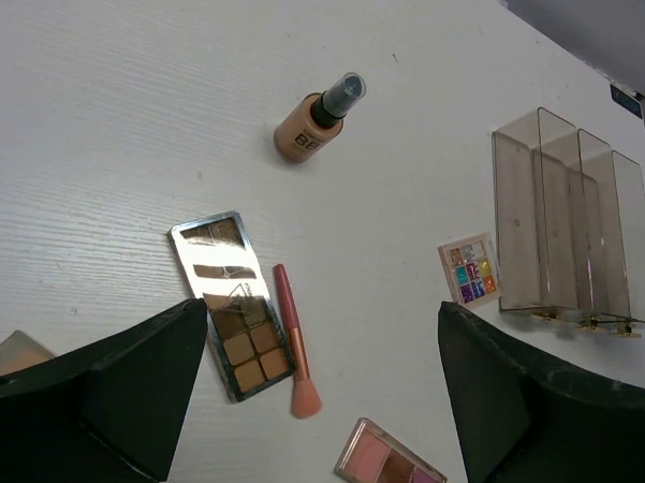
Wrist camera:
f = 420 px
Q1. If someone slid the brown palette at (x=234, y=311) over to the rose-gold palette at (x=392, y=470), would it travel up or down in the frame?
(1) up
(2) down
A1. 2

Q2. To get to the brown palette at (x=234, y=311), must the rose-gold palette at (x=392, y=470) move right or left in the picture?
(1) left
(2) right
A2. 1

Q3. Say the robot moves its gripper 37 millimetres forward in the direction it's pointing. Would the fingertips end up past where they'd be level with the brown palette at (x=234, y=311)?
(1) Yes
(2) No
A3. 2

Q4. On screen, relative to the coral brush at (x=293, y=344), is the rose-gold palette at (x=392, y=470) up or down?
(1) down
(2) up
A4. 1

